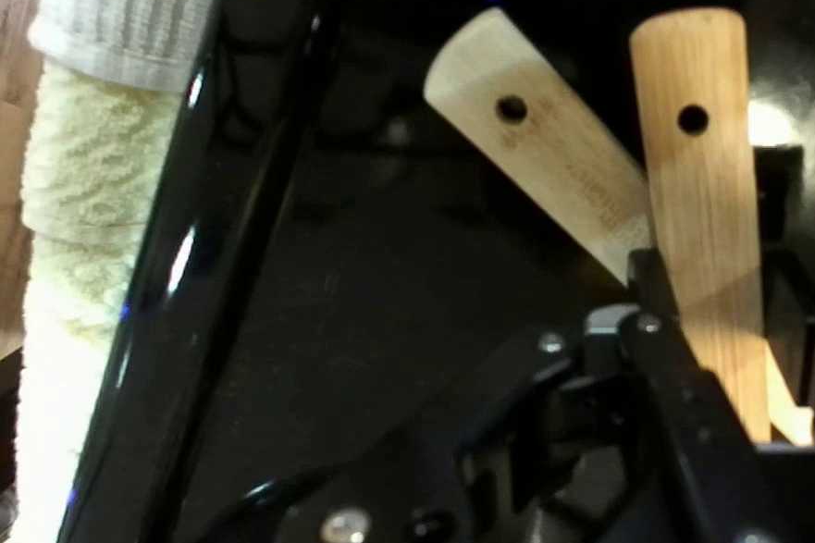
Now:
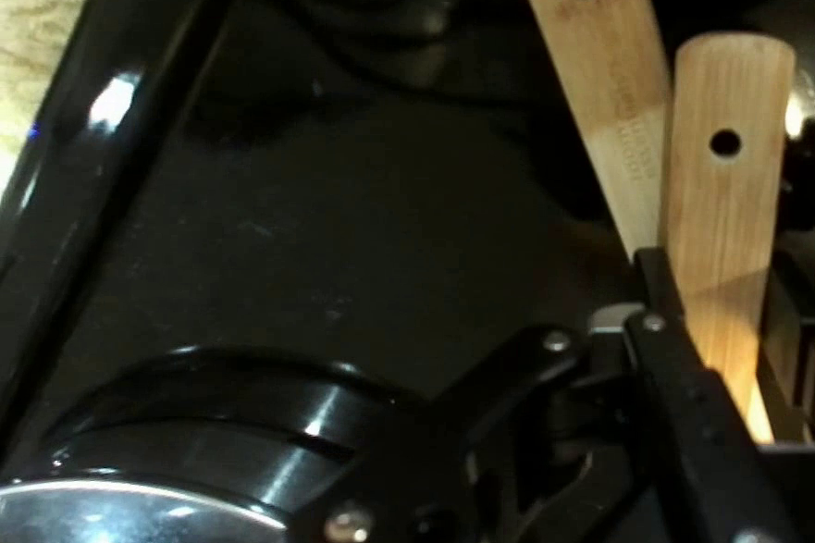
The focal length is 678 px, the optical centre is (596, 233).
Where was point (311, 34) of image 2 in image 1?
[372, 169]
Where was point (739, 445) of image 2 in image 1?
on the gripper
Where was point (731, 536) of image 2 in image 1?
on the gripper
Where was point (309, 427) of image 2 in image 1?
hidden
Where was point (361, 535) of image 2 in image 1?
on the gripper
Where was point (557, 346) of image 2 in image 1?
on the gripper
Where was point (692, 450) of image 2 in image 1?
on the gripper
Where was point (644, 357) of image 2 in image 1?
on the gripper
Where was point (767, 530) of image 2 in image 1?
on the gripper
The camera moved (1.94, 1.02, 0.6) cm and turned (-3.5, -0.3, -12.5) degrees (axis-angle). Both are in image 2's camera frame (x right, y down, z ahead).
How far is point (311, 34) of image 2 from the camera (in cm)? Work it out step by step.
Same point in image 1: (372, 169)
Lens distortion: small
Without the rotation = (372, 169) rotated by (3.5, 0.3, 12.5) degrees = (398, 80)
Parallax in x = 398 - 311 = 87 px
Pixels from centre = 398 - 596 = -198 px
Depth = (focal length * move right - pixels from centre * move ahead) / parallax = (678 * 1.94 - (-198) * 0.6) / 87 = (1315.32 - (-118.8)) / 87 = 1434.12 / 87 = 16.5 cm
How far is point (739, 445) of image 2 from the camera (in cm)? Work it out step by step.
Same point in image 1: it moves with the camera, so can't triangulate
Depth ≈ 8.8 cm
